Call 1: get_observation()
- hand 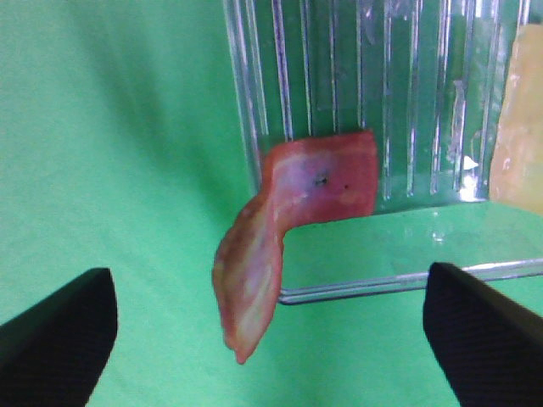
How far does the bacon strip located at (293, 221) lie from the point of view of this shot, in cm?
19.2 centimeters

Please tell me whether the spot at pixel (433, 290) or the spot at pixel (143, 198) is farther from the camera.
the spot at pixel (143, 198)

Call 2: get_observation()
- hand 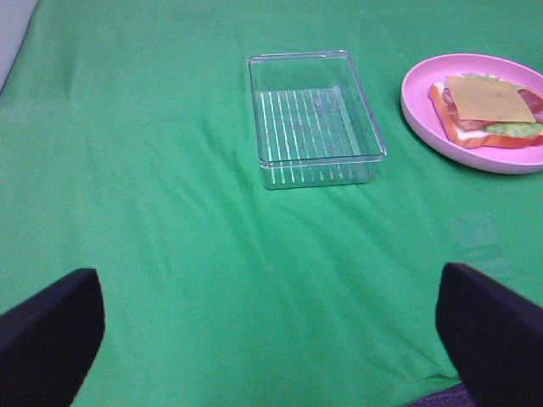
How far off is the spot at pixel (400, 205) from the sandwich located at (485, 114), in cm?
15.8 centimeters

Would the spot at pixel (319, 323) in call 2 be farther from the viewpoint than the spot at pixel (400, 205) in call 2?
no

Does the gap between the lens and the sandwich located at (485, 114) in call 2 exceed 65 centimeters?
no

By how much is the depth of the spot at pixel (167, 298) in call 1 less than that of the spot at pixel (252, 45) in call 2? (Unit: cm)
41.9 centimeters

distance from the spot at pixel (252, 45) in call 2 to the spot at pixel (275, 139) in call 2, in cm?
20.5 centimeters

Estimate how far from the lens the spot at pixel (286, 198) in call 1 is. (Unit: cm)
18.5 centimeters

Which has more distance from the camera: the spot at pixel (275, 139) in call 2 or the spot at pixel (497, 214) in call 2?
the spot at pixel (275, 139) in call 2

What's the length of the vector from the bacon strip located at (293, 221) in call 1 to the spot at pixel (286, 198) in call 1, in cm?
1.4 centimeters

